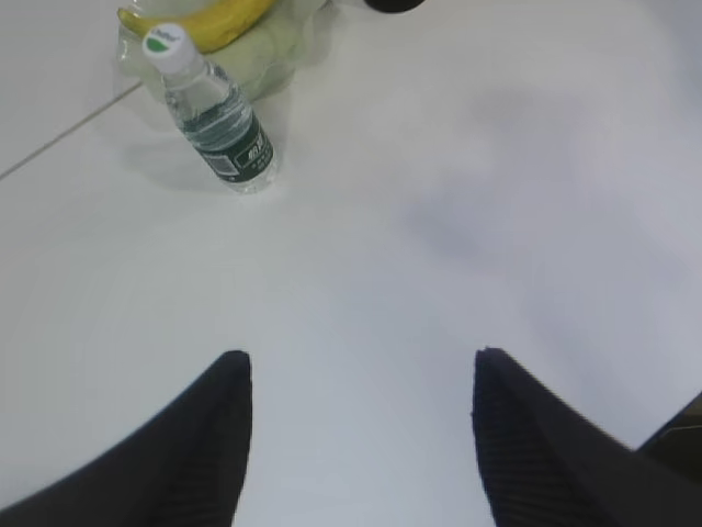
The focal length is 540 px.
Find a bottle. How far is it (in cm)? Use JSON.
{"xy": [213, 114], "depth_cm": 41.9}
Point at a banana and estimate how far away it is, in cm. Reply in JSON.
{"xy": [213, 26], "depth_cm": 56.6}
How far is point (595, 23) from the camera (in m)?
0.525
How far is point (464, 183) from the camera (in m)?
0.479
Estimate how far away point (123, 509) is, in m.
0.064
